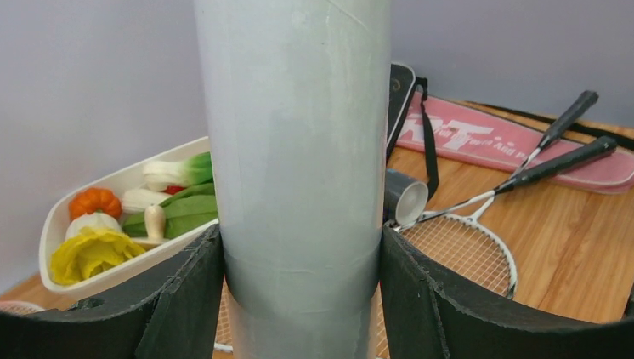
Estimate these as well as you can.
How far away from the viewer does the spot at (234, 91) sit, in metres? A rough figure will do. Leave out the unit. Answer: 0.10
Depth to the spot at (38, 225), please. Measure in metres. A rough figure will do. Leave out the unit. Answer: 0.61
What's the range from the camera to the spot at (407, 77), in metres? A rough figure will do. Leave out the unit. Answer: 0.90
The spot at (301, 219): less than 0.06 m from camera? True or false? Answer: false
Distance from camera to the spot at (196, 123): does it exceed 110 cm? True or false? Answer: false
